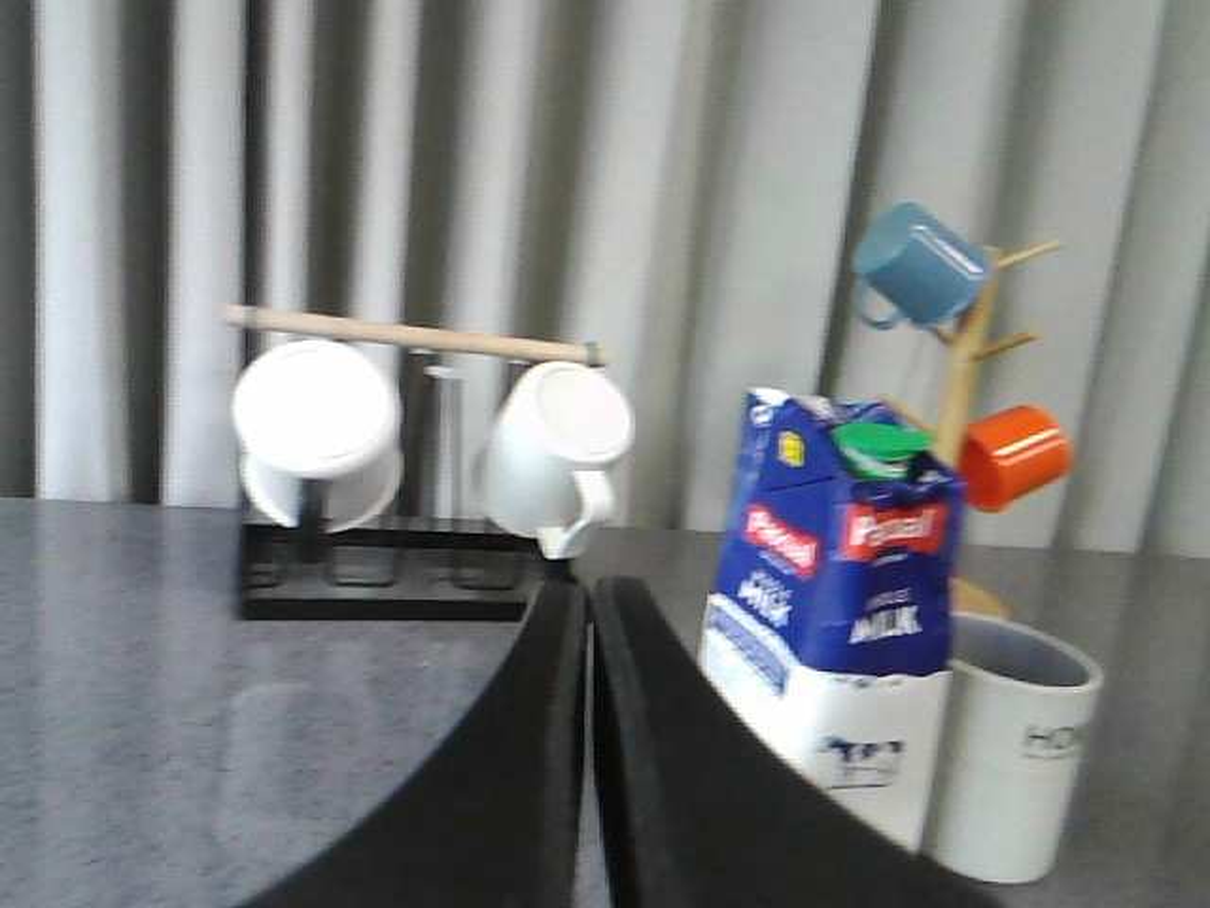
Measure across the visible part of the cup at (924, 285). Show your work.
Actual size ≈ 9.0 cm
Edge pixels: (861, 242), (962, 311)
Size in pixels = √((962 - 861)² + (311 - 242)²) = 122 px
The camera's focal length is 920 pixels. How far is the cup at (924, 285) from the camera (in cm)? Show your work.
Depth = focal length × actual size / size in pixels = 920 × 9.0 / 122 = 67.9 cm
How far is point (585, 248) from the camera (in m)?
0.78
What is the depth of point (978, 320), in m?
0.71
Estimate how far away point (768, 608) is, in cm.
36.5
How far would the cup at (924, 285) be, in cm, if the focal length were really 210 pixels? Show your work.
Depth = focal length × actual size / size in pixels = 210 × 9.0 / 122 = 15.5 cm
